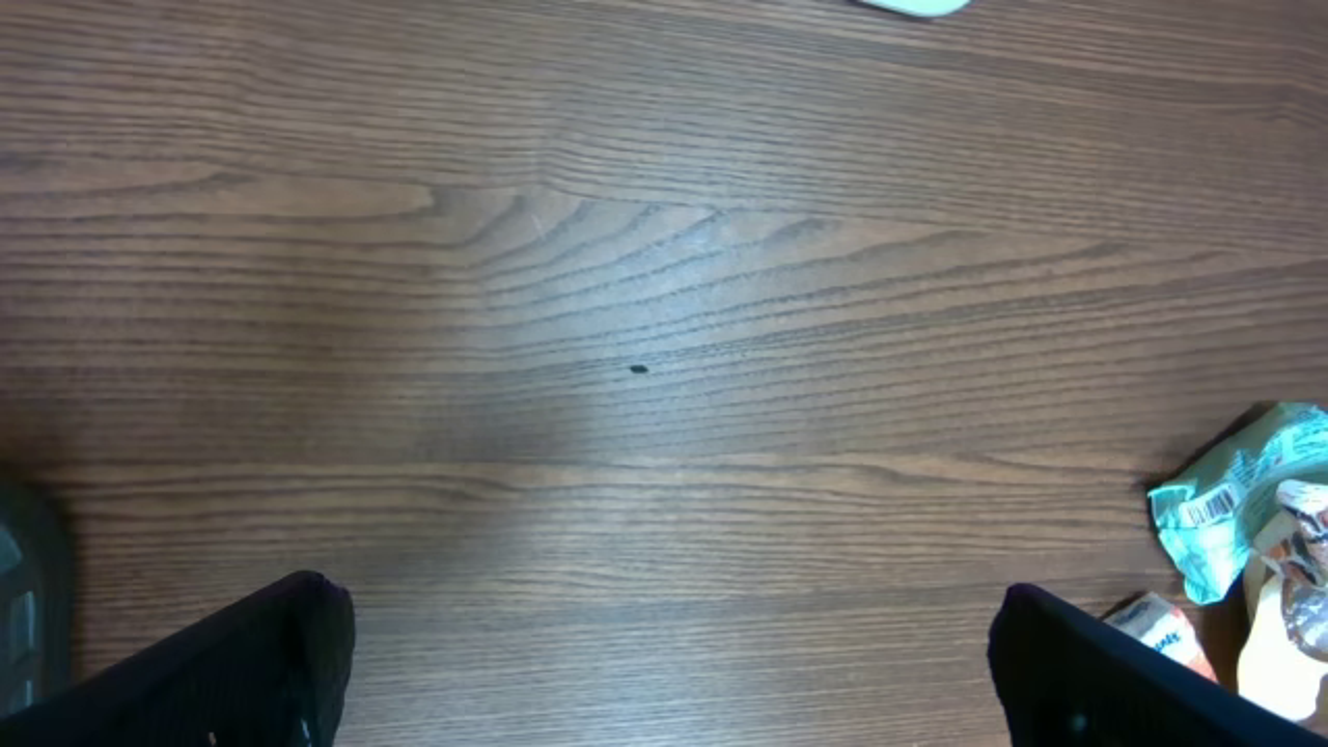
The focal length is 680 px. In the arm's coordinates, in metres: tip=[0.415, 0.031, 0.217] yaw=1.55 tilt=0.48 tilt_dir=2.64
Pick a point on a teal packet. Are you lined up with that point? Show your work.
Teal packet: at (1214, 505)
Spot straight below the gripper: (552, 430)
Error right in the picture ≈ 0.368 m
Error up in the picture ≈ -0.045 m
Picture right, in the arm's axes = (cos(yaw), sin(yaw)) = (cos(1.55), sin(1.55)) = (0.021, 1.000)
Picture up, in the arm's axes = (-sin(yaw), cos(yaw)) = (-1.000, 0.021)
Move = error right × picture right + error up × picture up = 0.368 × (0.021, 1.000) + (-0.045) × (-1.000, 0.021) = (0.053, 0.367) m
Goal = tip + move = (0.415, 0.031) + (0.053, 0.367) = (0.468, 0.398) m
Distance to move = √(0.053² + 0.367²) = 0.371 m
Lined up (within 0.02 m)? 0.371 ≥ 0.02, so no
